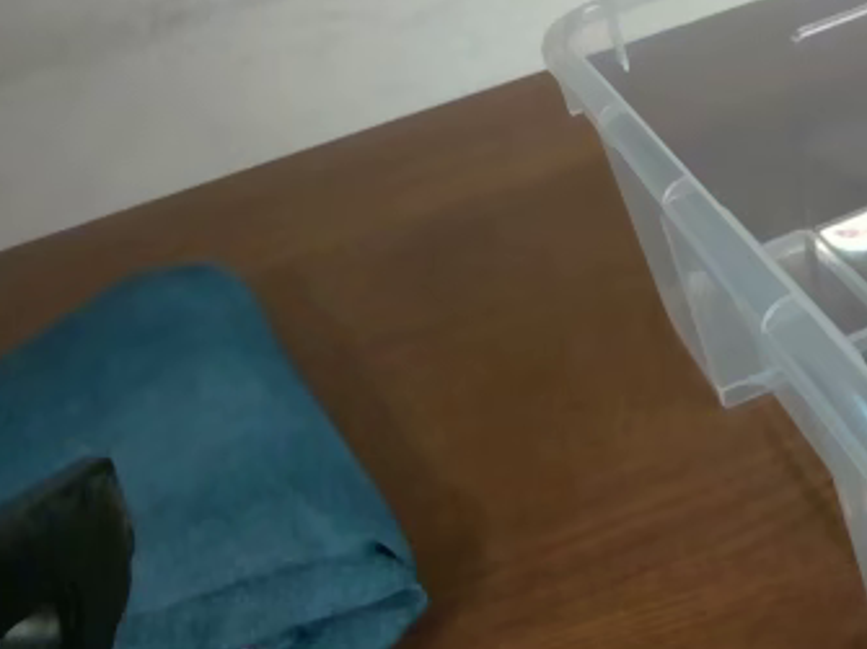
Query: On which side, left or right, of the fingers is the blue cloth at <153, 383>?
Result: Left
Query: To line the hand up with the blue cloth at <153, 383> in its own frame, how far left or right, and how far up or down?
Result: 0.155 metres to the left and 0.139 metres down
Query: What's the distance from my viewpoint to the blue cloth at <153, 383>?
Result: 0.332 metres
